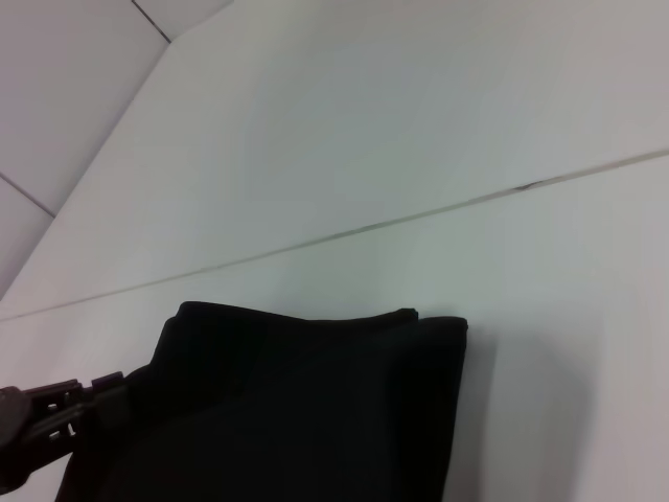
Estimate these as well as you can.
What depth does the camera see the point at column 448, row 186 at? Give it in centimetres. 41.3 cm.
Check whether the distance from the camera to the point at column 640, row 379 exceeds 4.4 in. Yes.
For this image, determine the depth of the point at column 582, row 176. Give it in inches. 13.7 in.
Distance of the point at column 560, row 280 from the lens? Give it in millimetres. 315 mm.
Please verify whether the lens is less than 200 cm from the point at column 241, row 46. Yes.
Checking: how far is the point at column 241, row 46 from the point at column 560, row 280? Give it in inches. 25.6 in.
